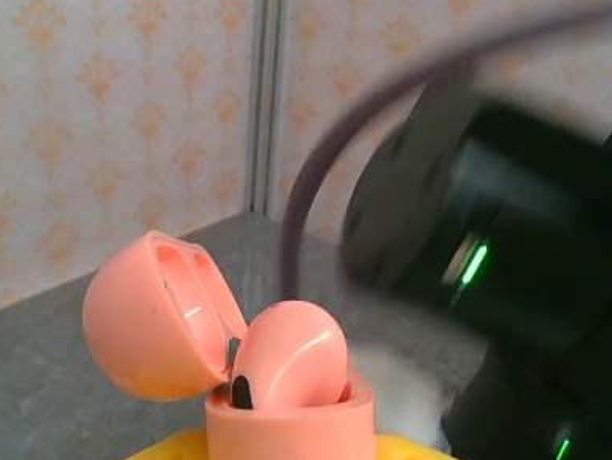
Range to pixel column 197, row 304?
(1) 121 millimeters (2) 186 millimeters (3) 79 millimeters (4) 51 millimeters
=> (3) 79 millimeters
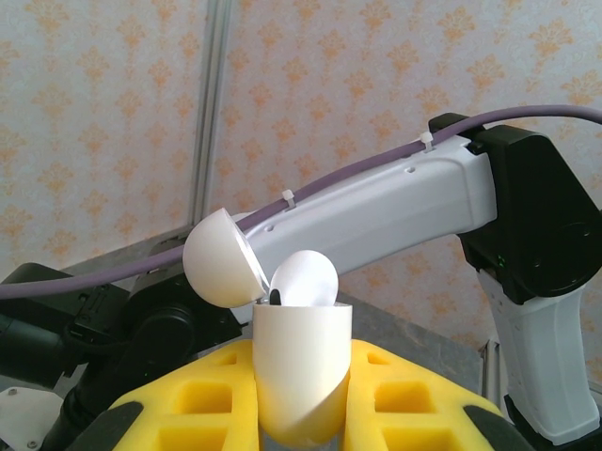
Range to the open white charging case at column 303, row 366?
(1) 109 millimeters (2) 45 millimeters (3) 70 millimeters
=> (3) 70 millimeters
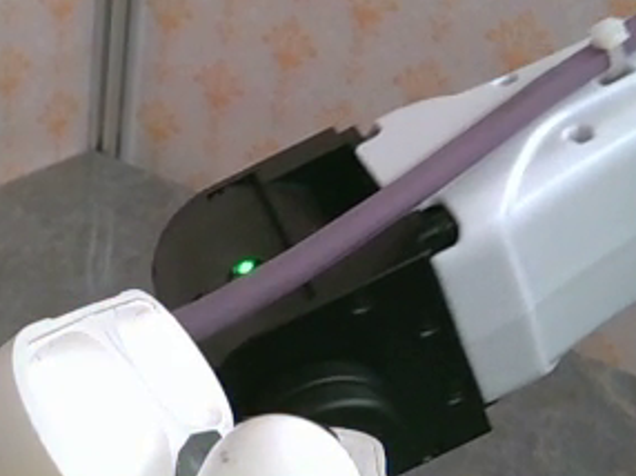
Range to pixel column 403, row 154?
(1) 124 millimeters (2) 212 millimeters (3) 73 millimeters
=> (2) 212 millimeters
